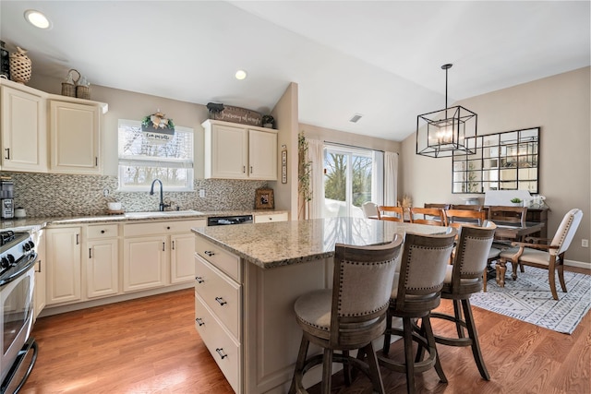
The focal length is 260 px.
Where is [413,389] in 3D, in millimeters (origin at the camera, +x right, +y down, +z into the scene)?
(638, 1046, 1428)

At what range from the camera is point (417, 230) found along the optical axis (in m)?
2.07

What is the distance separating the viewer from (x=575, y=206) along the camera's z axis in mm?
4199

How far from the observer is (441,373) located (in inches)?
65.4

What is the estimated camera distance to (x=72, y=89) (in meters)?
2.87

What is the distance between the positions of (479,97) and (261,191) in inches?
187

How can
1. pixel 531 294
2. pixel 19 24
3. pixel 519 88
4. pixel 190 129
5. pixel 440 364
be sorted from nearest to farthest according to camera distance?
pixel 440 364 → pixel 19 24 → pixel 531 294 → pixel 190 129 → pixel 519 88

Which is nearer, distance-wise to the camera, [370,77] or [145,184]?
[145,184]

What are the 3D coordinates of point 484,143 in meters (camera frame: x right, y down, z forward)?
(3.69, -1.05, 5.15)

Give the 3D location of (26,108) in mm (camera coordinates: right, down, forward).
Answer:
(-2567, -845, 2512)

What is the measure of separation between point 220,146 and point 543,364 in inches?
153

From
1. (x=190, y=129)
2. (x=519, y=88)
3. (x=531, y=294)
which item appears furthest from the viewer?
(x=519, y=88)

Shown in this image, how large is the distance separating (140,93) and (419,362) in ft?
13.5

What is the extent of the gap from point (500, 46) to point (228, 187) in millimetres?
4361

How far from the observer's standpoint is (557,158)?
4.36m

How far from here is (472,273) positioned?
5.36 ft

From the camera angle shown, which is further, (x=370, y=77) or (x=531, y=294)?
(x=370, y=77)

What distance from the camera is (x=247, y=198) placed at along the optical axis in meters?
4.31

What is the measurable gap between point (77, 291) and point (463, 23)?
5.17 meters

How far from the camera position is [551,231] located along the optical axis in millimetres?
4438

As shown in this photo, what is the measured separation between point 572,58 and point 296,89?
4120 mm

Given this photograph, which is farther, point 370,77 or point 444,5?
point 370,77

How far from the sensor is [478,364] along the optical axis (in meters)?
1.71
